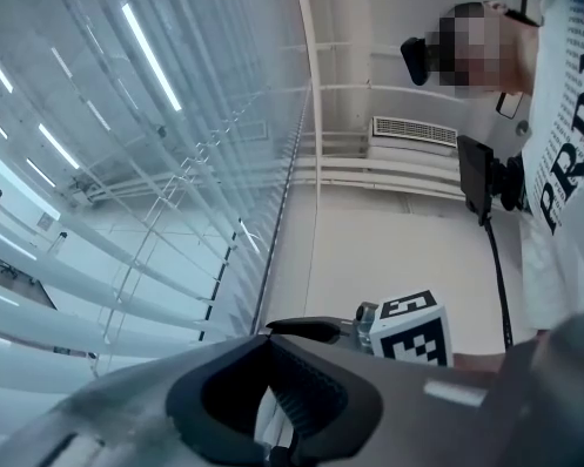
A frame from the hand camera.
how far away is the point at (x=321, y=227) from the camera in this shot 1.73 meters.
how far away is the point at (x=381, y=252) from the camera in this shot 1.60 meters.
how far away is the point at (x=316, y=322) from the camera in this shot 0.22 meters.
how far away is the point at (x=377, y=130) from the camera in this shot 1.46 meters.
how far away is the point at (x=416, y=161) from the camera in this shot 1.59 meters.
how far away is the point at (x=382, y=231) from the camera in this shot 1.74 meters.
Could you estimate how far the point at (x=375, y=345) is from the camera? 0.12 meters.
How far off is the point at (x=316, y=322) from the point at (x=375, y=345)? 0.11 meters.
